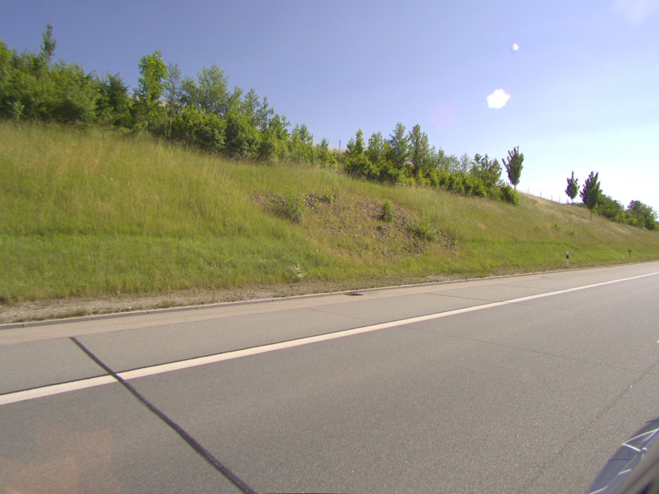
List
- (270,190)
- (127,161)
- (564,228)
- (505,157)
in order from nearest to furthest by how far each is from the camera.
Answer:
(127,161)
(270,190)
(564,228)
(505,157)

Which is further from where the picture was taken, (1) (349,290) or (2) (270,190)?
(2) (270,190)

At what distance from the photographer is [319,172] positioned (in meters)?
26.7

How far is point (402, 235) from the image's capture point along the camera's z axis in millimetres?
22626

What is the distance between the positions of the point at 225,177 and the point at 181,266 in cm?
905

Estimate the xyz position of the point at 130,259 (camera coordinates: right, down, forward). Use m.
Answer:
(-5.44, 0.34, 10.87)

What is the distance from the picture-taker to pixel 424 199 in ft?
104

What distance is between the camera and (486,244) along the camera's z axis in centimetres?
2695

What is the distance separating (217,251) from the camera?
516 inches

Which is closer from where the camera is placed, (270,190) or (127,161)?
(127,161)

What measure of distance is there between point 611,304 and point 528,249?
20.5 meters

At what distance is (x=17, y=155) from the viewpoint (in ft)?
41.5

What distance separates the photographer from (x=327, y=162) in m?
30.5

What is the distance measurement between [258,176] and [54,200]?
1115 centimetres

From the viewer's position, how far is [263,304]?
33.5 ft

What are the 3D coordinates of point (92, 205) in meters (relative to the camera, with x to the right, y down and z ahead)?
(-7.30, -1.24, 12.19)

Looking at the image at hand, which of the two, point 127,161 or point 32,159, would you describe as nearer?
point 32,159

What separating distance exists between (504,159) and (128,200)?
5629 centimetres

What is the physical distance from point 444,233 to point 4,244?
2280 cm

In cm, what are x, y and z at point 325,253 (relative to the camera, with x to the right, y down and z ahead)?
(-18, 25, 1579)

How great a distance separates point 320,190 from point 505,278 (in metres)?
11.4

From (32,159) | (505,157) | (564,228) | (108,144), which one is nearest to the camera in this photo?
(32,159)

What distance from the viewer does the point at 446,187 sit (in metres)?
39.7
